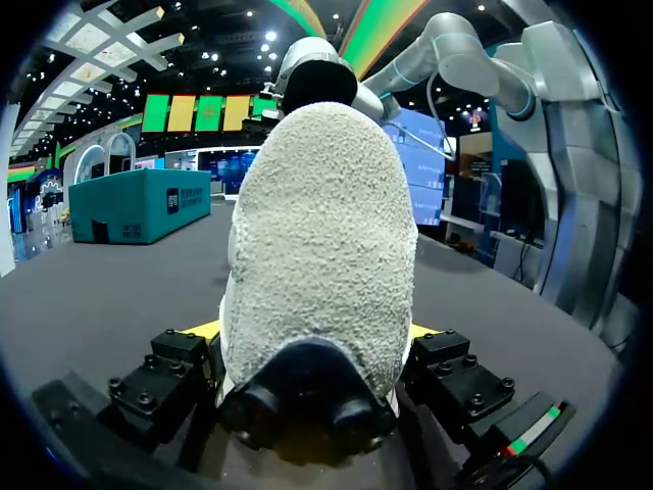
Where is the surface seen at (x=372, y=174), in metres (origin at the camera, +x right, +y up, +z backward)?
(0.018, 0.022, -0.066)

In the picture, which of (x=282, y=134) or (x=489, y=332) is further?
(x=489, y=332)

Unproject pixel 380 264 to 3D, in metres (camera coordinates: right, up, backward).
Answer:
(0.019, -0.006, -0.063)

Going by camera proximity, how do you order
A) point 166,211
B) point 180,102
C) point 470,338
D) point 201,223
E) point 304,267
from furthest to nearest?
point 180,102 > point 201,223 > point 166,211 > point 470,338 > point 304,267

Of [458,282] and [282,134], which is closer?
[282,134]

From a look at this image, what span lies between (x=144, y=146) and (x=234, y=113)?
2719 millimetres

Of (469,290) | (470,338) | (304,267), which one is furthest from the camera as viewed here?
(469,290)

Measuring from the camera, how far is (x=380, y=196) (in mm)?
66

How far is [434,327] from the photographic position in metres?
0.16

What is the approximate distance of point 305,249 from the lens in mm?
62

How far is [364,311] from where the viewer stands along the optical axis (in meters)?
0.06

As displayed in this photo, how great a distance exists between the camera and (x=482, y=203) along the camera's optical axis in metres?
1.89

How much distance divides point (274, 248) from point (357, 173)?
0.03 meters

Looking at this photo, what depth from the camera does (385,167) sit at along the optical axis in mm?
68

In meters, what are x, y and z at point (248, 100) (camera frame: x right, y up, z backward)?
(-1.894, 3.898, -4.742)

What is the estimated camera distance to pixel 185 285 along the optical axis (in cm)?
20.0

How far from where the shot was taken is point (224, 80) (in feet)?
13.71

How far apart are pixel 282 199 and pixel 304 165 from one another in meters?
0.01

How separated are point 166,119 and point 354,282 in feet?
21.33

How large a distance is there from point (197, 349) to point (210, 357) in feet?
0.04

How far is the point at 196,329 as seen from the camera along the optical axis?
0.09m

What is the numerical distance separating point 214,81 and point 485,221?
6.58 m

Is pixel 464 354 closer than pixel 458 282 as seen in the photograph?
Yes
